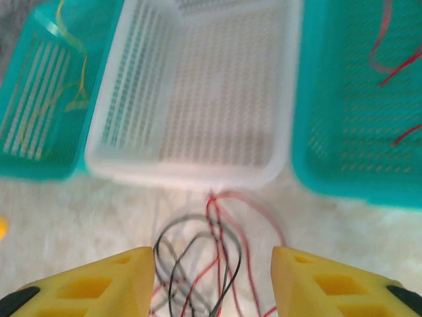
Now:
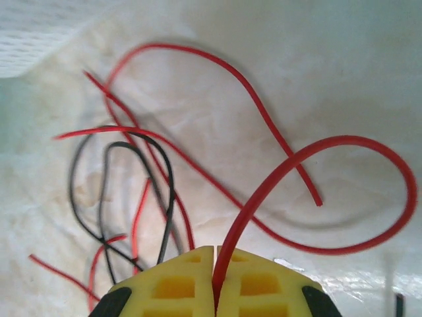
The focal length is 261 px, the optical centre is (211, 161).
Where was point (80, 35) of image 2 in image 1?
[204, 166]
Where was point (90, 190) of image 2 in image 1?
[173, 247]
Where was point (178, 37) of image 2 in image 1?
[259, 199]
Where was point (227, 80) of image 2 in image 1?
[276, 231]
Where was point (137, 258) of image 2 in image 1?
[190, 298]
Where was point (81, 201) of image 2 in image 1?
[163, 250]
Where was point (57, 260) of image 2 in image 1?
hidden
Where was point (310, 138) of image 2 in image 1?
hidden
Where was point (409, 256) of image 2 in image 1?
out of view
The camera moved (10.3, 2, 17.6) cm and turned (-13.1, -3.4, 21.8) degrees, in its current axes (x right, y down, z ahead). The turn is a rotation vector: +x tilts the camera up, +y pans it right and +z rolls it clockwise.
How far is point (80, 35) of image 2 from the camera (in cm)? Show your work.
Same point in image 1: (204, 166)
Lens distortion: small
Corrected for the turn = (204, 166) rotated by (13.1, 3.4, -21.8) degrees = (210, 106)
Shift in x = 210 − 80 = 130 px
Pixels from centre = 210 − 211 = -1 px
Depth = (focal length × move right − pixels from centre × move ahead) ÷ shift = (261 × 10.3 − (-1) × 17.6) ÷ 130 = (2688.3 − (-17.6)) ÷ 130 = 2705.9 ÷ 130 = 20.8 cm
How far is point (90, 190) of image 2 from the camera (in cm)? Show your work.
Same point in image 1: (173, 247)
Lens distortion: small
Corrected for the turn = (173, 247) rotated by (13.1, 3.4, -21.8) degrees = (212, 190)
Shift in x = 212 − 90 = 122 px
Pixels from centre = 212 − 211 = 1 px
Depth = (focal length × move right − pixels from centre × move ahead) ÷ shift = (261 × 10.3 − 1 × 17.6) ÷ 122 = (2688.3 − 17.6) ÷ 122 = 2670.7 ÷ 122 = 21.9 cm
